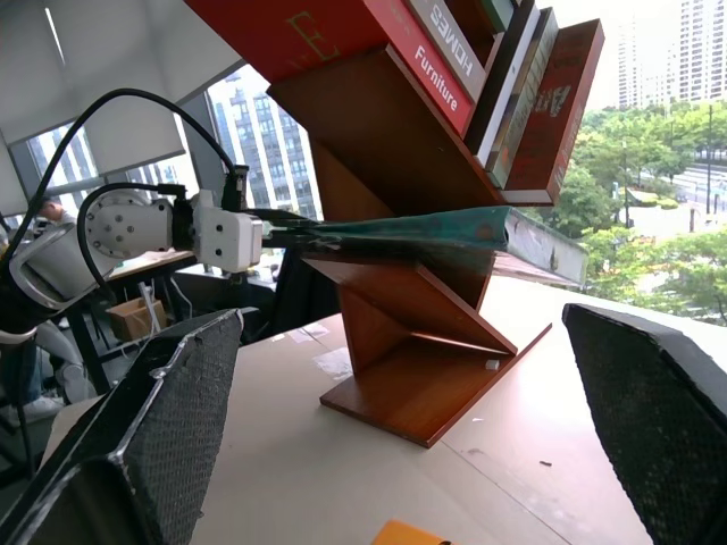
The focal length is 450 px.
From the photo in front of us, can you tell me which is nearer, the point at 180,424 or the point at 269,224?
the point at 180,424

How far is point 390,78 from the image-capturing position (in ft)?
1.069

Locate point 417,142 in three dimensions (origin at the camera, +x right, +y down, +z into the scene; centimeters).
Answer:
(5.2, -11.3, 38.7)

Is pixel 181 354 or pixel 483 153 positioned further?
pixel 483 153

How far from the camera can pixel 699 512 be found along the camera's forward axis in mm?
61

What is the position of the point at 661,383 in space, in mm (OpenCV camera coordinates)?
(47, 17, 69)

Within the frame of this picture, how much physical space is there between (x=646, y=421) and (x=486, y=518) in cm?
28.9

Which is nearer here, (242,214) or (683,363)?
(683,363)

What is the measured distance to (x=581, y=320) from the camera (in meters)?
0.094

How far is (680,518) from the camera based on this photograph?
0.065m

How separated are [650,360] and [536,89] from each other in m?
0.417

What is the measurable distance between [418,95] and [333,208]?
0.551ft

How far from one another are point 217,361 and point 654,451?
77mm

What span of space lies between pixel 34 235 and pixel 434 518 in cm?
40.7

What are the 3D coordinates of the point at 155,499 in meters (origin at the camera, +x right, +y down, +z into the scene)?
(-0.028, 0.032, 0.062)

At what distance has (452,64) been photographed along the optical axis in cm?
35.5

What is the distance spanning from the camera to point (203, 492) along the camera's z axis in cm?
7.8

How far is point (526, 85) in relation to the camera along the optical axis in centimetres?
40.7

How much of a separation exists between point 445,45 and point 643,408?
0.339 meters

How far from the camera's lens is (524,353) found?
0.510m

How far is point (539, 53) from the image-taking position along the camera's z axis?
0.414 metres
